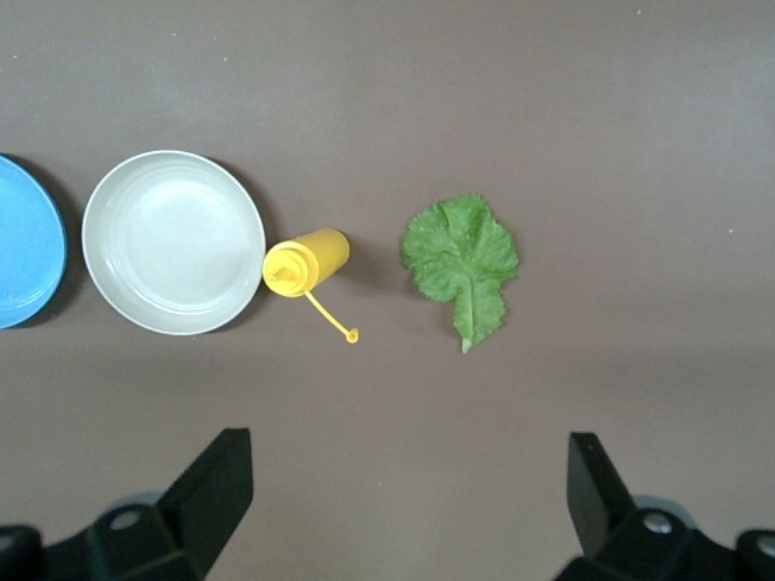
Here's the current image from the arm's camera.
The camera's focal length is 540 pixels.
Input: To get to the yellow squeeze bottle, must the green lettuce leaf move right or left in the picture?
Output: left
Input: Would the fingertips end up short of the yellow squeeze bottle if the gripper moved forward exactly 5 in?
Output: yep
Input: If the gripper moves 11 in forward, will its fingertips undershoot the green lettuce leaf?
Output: yep
